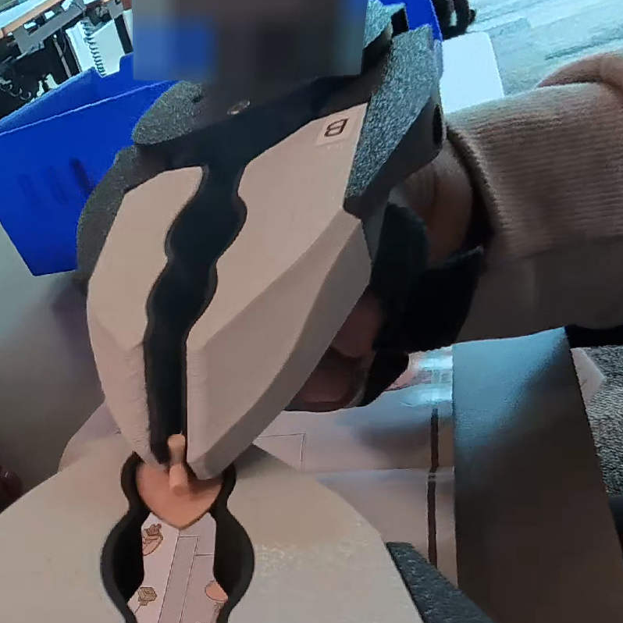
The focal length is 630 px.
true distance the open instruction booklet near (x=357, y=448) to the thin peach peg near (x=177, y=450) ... 157 mm
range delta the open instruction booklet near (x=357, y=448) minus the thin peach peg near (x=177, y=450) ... 148 mm
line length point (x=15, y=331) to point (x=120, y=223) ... 329 mm
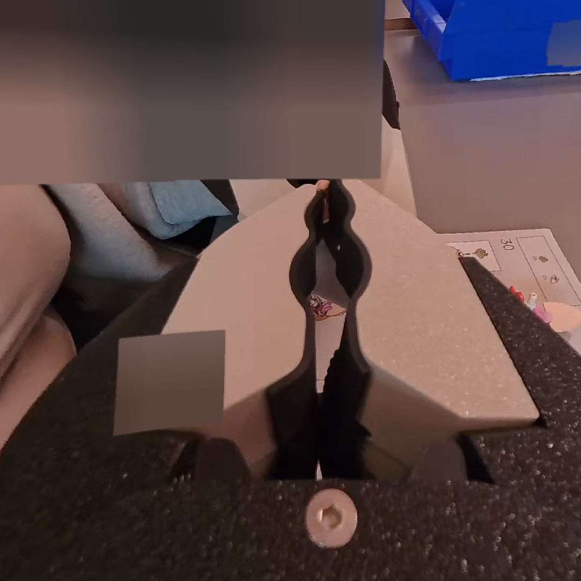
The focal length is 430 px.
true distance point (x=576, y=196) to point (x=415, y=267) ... 261 mm
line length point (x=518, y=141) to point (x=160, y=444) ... 364 mm
